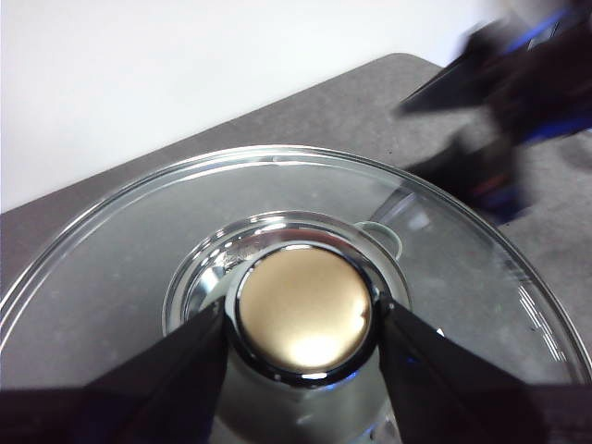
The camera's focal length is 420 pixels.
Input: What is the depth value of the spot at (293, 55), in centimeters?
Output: 91.8 centimeters.
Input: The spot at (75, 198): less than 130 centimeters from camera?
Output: Yes.
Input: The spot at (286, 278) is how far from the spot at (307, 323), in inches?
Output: 0.6 inches.
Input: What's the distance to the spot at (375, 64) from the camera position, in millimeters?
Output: 1087 millimeters.
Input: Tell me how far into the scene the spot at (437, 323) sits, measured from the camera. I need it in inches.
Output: 21.6 inches.
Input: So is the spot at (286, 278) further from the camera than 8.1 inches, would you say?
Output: No.
